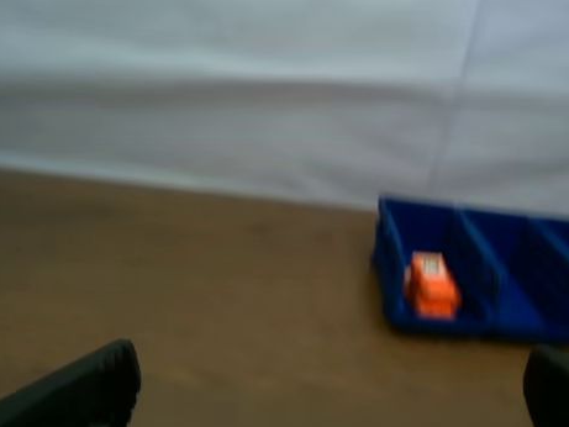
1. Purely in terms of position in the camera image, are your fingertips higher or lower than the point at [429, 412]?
Higher.
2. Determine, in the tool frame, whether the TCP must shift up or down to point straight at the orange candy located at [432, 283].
down
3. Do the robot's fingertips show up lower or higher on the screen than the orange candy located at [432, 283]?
Lower.
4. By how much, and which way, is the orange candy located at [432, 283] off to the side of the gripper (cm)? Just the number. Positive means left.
-9.1
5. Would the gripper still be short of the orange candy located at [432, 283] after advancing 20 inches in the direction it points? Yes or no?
No.
